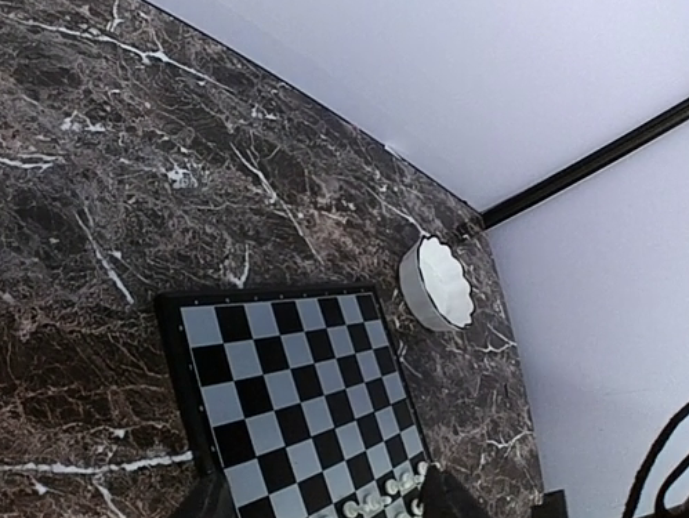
> Depth reading at the spot at pixel [540, 343]? Reply in plain English.
The spot at pixel [540, 343] appears at a camera distance of 909 mm.
> What's farther from the viewpoint: the spot at pixel [90, 513] or the spot at pixel [276, 365]? Reply in plain English.
As for the spot at pixel [90, 513] and the spot at pixel [276, 365], the farther away is the spot at pixel [276, 365].
> Estimate, in the real 3D scene, the distance from the spot at pixel [387, 145] to the spot at pixel [365, 257]. Reply in plain English.
The Euclidean distance from the spot at pixel [387, 145] to the spot at pixel [365, 257] measures 305 mm.
